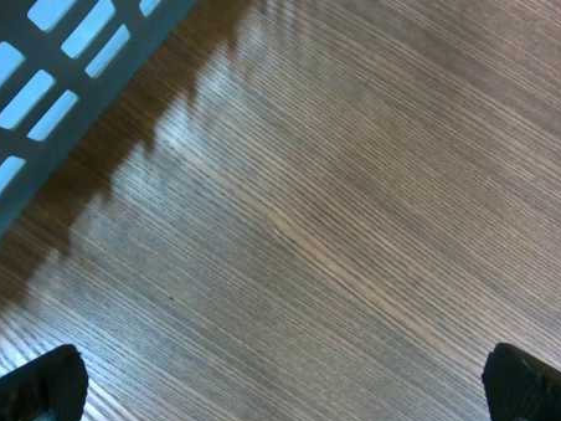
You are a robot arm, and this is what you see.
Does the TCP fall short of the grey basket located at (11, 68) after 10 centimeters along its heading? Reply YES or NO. NO.
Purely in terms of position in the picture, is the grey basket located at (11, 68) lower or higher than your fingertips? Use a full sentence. The grey basket located at (11, 68) is higher in the picture.
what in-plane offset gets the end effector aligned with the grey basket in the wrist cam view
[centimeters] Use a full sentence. To face the grey basket head-on, the hand should translate 9.5 centimeters left and 6.0 centimeters up.
